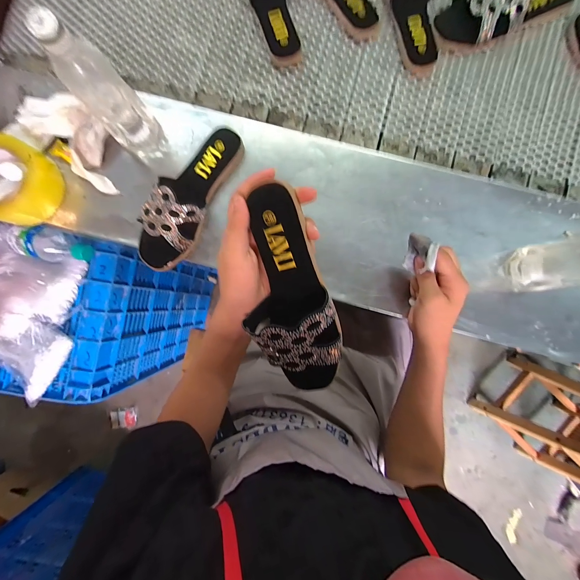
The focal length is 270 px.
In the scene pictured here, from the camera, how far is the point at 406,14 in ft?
1.47

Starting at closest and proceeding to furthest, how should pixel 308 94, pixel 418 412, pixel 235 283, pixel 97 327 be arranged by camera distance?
pixel 235 283
pixel 418 412
pixel 308 94
pixel 97 327

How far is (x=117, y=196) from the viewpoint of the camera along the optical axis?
0.44 m

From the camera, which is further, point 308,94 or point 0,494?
point 0,494

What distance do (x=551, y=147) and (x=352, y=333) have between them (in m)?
0.47

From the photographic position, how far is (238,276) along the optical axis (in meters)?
0.27

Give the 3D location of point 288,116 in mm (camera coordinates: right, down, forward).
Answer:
(-2, -300, 464)

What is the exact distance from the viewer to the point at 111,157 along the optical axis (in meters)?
0.43

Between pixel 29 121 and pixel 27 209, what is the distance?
0.14 meters

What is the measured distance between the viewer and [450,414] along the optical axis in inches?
45.52

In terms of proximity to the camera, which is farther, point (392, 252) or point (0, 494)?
point (0, 494)

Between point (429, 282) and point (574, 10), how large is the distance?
0.57 metres

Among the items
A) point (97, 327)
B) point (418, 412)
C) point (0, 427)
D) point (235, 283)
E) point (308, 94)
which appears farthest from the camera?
point (0, 427)

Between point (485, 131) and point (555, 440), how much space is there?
0.89 metres

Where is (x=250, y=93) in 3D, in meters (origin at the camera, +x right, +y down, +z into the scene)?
(-0.069, -0.342, 0.468)

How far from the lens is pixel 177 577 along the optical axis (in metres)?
0.17

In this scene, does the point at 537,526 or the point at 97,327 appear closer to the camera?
the point at 97,327

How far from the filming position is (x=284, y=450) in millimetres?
267

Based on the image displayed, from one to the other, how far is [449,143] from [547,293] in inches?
11.29

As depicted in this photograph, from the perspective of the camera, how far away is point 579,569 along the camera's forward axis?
40.45 inches

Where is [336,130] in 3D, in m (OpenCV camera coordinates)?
(0.081, -0.274, 0.463)

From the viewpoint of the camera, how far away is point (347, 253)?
1.377 feet

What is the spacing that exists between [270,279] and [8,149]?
0.44 metres
